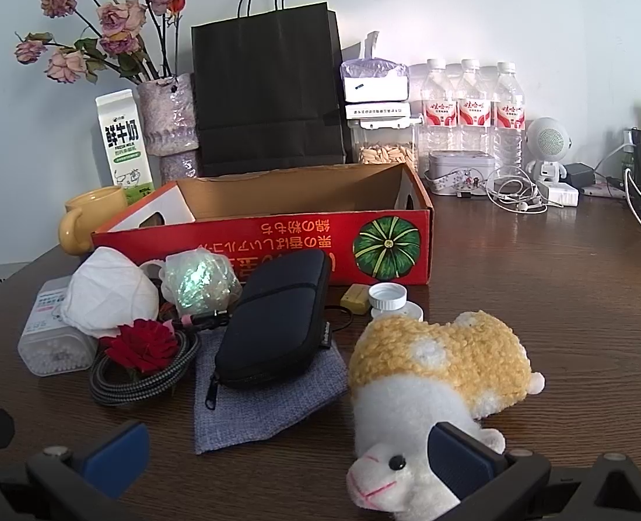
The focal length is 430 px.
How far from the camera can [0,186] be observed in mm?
1004

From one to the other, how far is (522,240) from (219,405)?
403 millimetres

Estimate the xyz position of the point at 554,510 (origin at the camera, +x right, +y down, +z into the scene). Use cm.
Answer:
(5.2, 5.1, 7.2)

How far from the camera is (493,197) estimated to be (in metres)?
0.648

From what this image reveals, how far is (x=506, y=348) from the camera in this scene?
21.3 cm

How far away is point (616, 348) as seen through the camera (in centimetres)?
27.5

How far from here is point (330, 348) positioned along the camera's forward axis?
26.2cm

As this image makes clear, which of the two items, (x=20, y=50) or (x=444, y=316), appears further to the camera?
(x=20, y=50)

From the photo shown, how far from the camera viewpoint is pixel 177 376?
10.44 inches

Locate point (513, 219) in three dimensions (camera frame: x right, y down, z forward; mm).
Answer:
(266, -63, 558)

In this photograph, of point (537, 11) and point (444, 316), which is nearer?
point (444, 316)

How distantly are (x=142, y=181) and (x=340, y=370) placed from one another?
65.2cm

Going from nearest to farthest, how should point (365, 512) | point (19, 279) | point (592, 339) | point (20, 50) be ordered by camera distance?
point (365, 512) < point (592, 339) < point (19, 279) < point (20, 50)

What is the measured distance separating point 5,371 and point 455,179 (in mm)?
654

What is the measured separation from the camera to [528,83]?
0.699 m

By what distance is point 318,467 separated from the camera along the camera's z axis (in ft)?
0.679

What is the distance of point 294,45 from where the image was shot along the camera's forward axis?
65.9 cm

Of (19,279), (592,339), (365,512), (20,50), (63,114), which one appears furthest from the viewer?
(63,114)

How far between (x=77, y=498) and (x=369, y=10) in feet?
2.717

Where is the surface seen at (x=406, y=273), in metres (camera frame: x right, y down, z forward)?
(0.077, 0.010, 0.384)

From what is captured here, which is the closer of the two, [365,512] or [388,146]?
[365,512]

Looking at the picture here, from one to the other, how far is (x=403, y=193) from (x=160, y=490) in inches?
17.50

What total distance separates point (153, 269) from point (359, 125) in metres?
0.422
